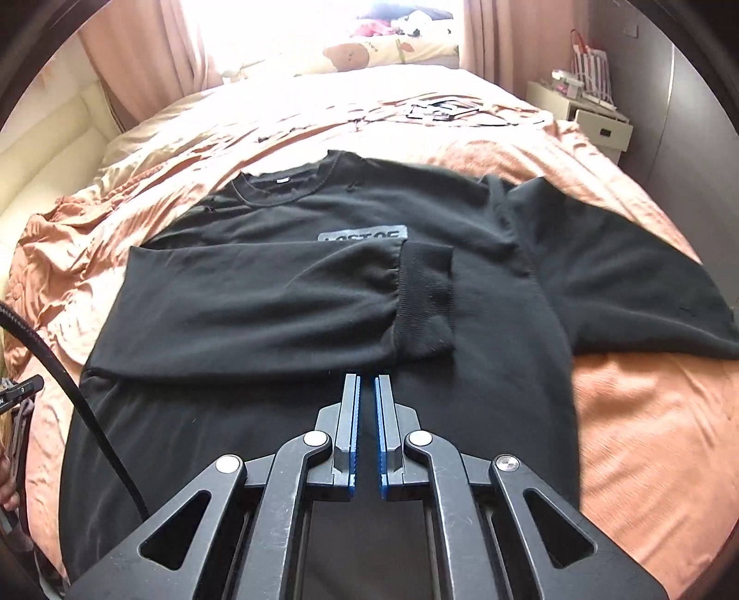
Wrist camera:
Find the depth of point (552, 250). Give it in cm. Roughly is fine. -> 28 centimeters
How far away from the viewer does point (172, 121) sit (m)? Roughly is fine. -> 0.79 meters
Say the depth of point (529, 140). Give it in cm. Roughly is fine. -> 39 centimeters
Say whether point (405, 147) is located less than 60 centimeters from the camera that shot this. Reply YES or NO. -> YES
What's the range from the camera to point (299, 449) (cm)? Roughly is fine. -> 7 centimeters
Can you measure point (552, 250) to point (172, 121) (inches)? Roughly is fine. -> 52 inches
